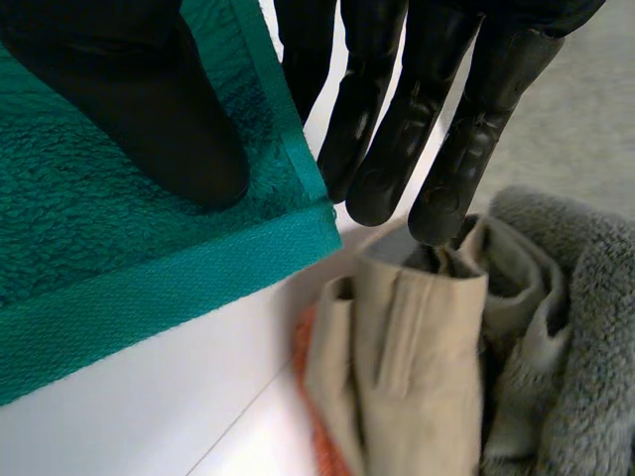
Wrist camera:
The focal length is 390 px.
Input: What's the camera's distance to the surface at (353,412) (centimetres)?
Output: 19.8 cm.
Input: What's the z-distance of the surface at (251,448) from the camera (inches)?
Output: 8.3 in.
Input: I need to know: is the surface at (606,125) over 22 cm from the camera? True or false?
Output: True.
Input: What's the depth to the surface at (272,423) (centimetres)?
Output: 22.6 cm.
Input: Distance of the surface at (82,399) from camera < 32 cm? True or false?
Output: True.
